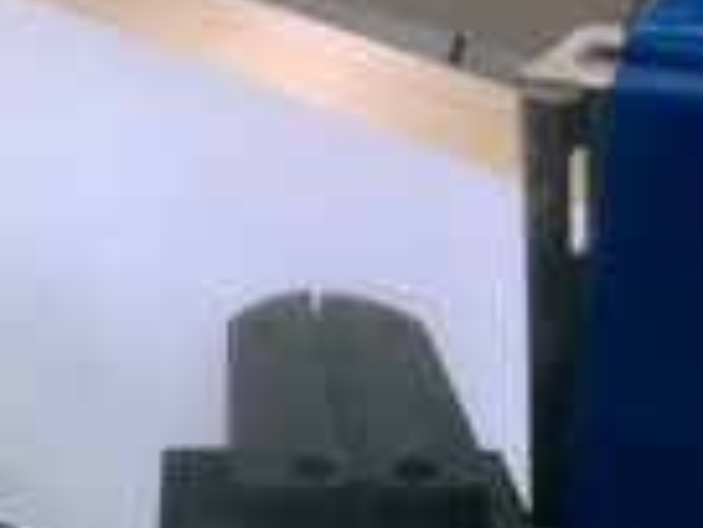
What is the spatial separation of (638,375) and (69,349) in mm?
178

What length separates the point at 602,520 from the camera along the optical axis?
7.1 cm

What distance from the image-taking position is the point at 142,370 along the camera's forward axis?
227mm

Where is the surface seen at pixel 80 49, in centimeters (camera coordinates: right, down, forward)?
(-8.3, -6.6, 34.0)

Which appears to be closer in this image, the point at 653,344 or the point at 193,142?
the point at 653,344

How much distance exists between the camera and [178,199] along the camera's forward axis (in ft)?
0.923

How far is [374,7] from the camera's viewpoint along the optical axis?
4.825 ft

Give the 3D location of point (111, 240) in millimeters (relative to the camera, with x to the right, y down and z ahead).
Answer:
(-57, -5, 262)

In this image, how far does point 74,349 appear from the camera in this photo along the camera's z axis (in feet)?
0.751

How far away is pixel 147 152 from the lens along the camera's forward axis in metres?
0.297

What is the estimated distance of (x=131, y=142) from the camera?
0.983 feet

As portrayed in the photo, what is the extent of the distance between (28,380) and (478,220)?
128 mm

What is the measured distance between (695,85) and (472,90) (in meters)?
0.346

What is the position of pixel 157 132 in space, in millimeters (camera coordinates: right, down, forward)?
(-54, -36, 307)

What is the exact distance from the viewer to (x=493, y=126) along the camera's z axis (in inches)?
15.29

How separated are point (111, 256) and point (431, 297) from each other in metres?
0.075

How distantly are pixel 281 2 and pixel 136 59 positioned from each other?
1.212 metres

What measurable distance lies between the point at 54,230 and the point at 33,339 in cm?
4.1

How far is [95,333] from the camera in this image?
0.768 feet
